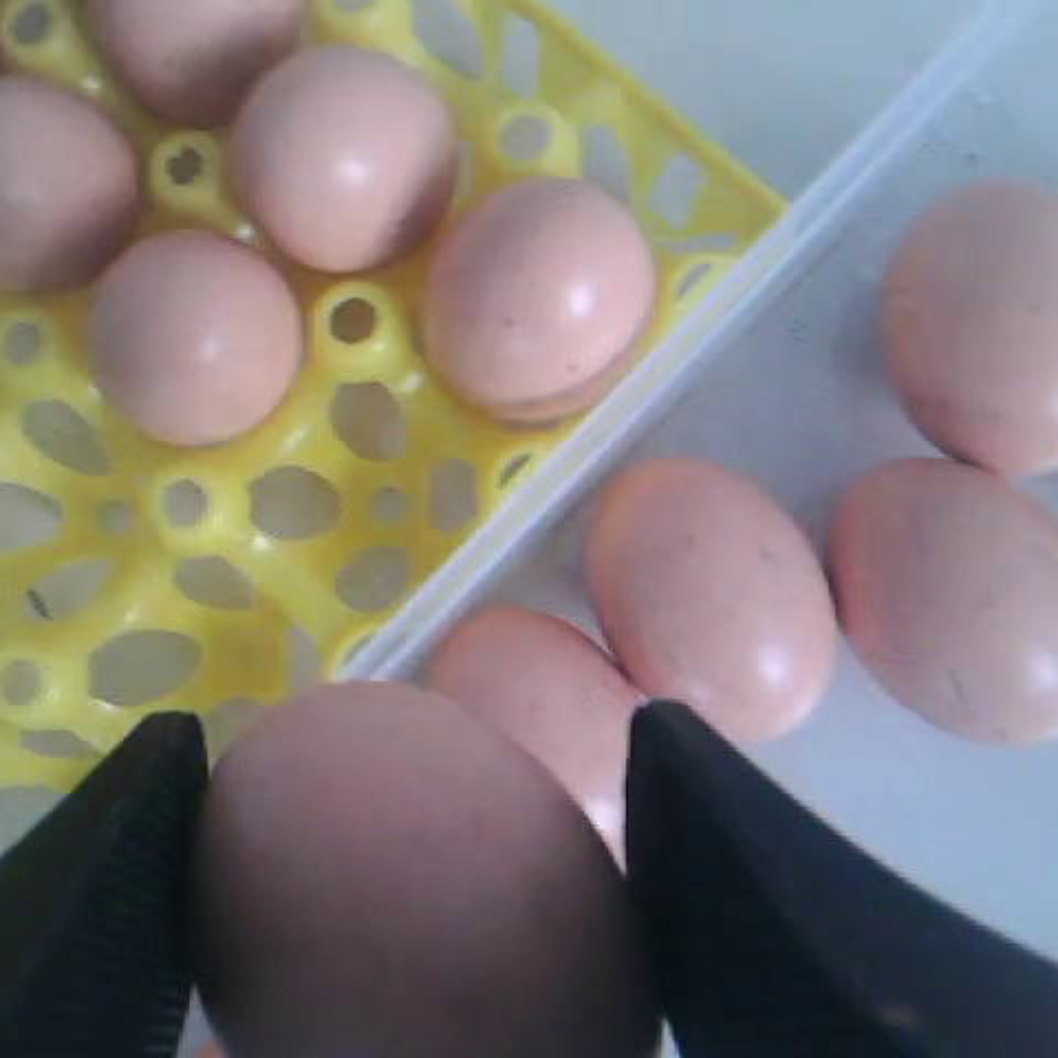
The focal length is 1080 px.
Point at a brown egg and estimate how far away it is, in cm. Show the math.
Position in the image: (408, 893)
Opposite edges: (195, 870), (616, 870)
Size in pixels = 616 - 195 = 421 px
Actual size ≈ 3.9 cm
Distance from the camera = focal length * actual size / size in pixels = 1080 * 3.9 / 421 = 10.0 cm
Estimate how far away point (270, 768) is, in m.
0.102
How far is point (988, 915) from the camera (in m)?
0.231
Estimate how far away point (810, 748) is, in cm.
23.8
